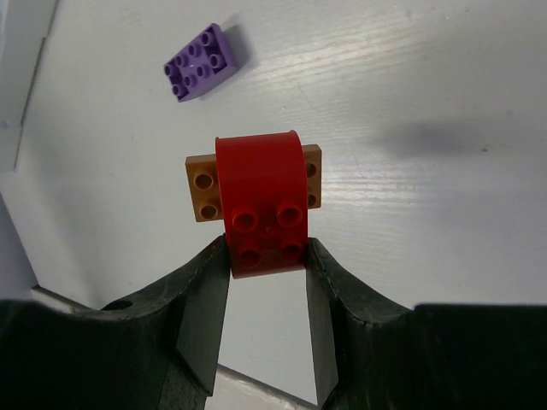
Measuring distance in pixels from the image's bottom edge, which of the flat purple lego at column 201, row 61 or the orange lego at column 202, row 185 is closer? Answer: the orange lego
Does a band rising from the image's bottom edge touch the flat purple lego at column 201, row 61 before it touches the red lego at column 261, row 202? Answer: no
